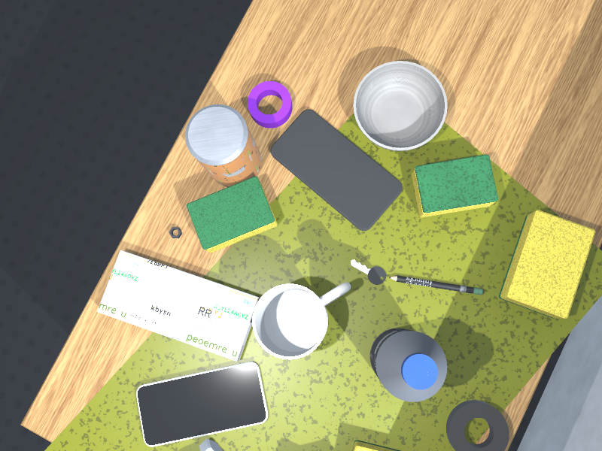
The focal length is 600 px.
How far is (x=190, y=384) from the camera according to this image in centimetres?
70.0

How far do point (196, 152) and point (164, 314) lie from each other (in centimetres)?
20.0

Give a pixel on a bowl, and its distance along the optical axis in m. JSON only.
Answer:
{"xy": [399, 105], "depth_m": 0.739}

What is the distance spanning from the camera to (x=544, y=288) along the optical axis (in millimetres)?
663

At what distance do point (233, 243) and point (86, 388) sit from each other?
244 millimetres

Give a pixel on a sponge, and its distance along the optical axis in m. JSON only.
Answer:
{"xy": [232, 215], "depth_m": 0.693}

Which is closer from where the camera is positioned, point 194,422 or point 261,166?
point 194,422

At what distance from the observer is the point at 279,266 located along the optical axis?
722 millimetres

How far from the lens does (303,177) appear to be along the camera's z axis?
0.728 m

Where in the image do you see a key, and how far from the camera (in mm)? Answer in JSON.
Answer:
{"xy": [371, 272], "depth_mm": 712}

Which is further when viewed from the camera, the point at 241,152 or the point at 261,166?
the point at 261,166

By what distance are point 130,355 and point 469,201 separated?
435mm

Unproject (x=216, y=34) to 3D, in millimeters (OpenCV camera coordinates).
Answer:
(-223, -503, 1586)

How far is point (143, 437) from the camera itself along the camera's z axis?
2.284 ft

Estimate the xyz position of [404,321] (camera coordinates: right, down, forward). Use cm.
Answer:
(12.1, 11.2, 70.4)

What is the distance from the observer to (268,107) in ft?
2.469

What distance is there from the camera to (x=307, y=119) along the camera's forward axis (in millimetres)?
739

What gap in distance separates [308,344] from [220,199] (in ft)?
0.646

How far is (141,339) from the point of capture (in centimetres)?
72.0
